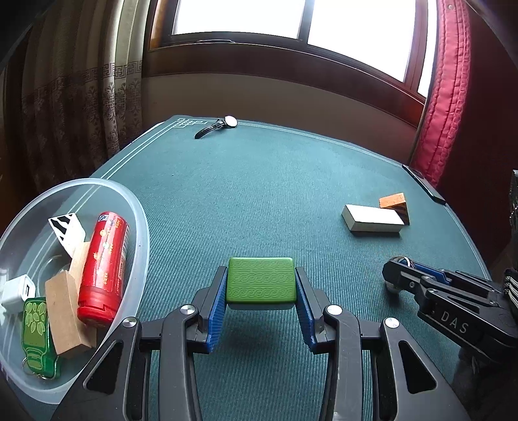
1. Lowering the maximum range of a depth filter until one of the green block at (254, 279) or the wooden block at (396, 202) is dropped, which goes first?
the wooden block
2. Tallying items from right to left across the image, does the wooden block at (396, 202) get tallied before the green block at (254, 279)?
yes
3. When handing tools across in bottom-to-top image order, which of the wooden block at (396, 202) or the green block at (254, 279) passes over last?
the wooden block
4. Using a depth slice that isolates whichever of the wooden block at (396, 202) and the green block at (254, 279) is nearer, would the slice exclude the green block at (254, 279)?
no
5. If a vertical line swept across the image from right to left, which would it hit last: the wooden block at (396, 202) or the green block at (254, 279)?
the green block
